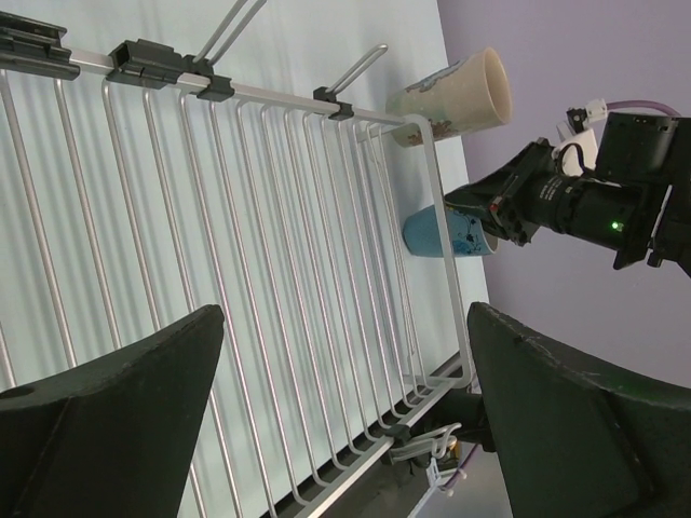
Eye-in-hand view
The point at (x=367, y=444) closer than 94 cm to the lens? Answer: yes
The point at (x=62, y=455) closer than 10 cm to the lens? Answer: yes
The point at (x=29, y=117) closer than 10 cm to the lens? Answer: no
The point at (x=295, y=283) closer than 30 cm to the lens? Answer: no
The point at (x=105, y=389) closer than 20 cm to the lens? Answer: yes
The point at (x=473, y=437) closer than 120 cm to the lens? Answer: yes
